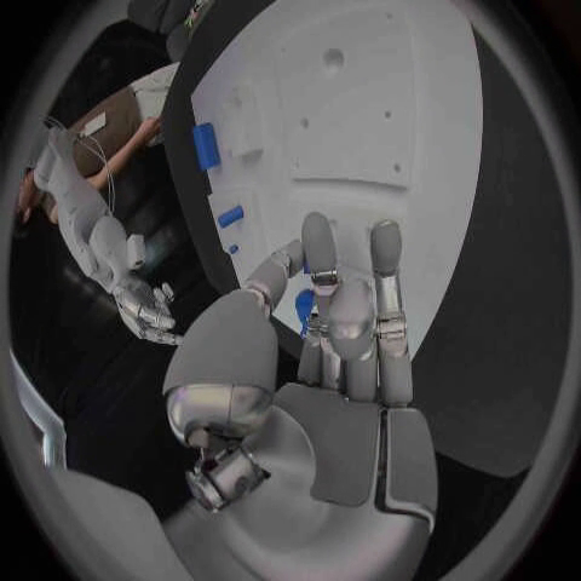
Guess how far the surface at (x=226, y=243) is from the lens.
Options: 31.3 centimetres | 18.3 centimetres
31.3 centimetres
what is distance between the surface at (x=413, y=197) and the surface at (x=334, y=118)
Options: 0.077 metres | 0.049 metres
0.077 metres
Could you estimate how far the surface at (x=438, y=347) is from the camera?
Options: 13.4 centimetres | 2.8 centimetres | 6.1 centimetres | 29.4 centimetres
13.4 centimetres
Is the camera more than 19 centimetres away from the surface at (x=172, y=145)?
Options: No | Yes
Yes
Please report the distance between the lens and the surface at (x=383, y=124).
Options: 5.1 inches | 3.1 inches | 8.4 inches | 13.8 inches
3.1 inches
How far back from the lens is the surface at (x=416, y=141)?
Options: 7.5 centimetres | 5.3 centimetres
7.5 centimetres
